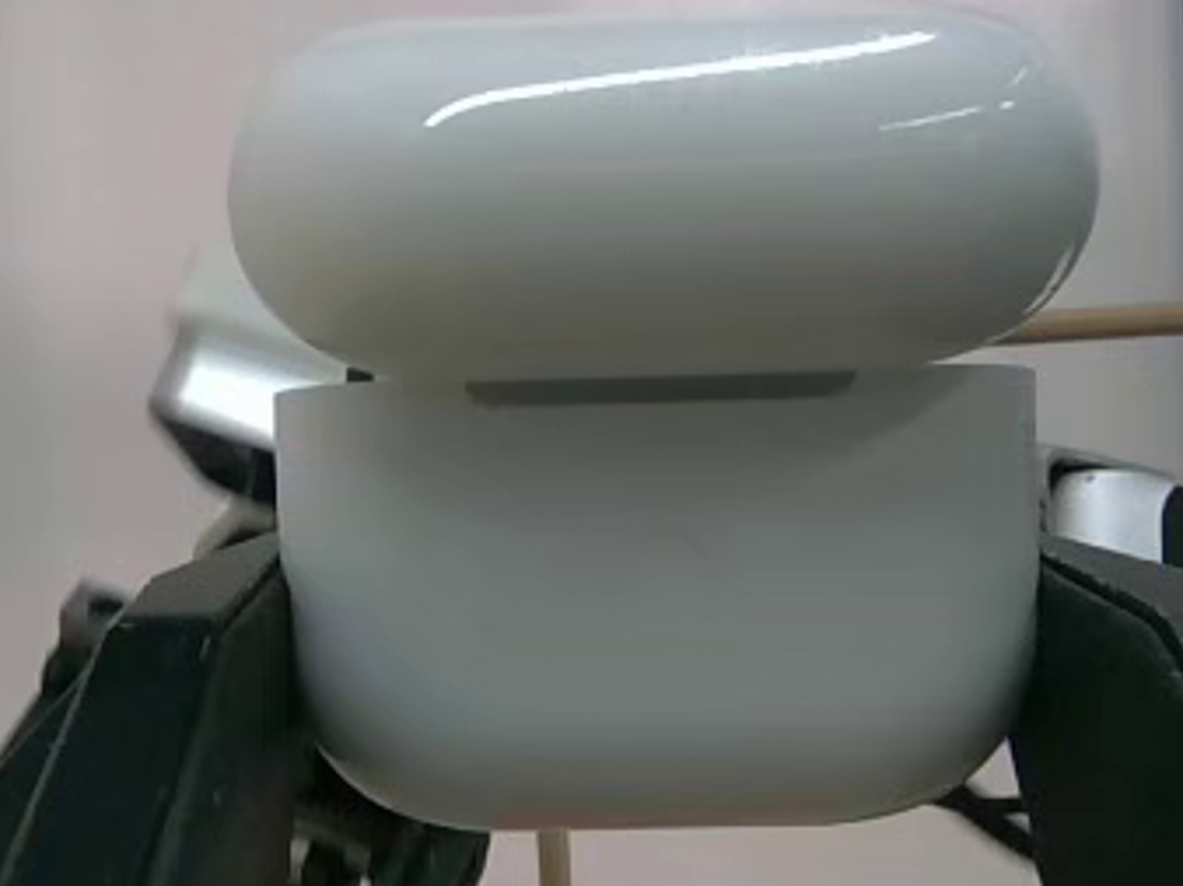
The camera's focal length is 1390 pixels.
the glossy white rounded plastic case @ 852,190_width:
2.0 cm
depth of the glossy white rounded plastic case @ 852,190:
7.3 cm
